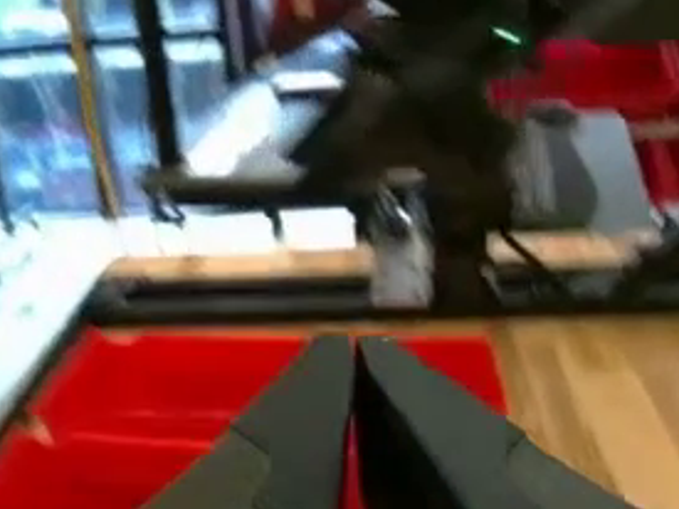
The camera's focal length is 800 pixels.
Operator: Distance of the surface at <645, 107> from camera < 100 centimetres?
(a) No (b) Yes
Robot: (a)
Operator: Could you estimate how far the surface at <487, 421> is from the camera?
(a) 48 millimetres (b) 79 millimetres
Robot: (b)
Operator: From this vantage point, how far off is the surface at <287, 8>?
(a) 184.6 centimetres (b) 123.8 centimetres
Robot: (b)
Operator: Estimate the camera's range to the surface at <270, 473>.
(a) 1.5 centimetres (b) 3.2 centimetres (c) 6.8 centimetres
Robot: (c)
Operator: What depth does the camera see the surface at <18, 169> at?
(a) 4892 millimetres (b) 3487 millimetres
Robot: (b)
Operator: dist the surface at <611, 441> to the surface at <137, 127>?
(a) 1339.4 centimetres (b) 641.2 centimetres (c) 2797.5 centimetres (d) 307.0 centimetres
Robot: (d)
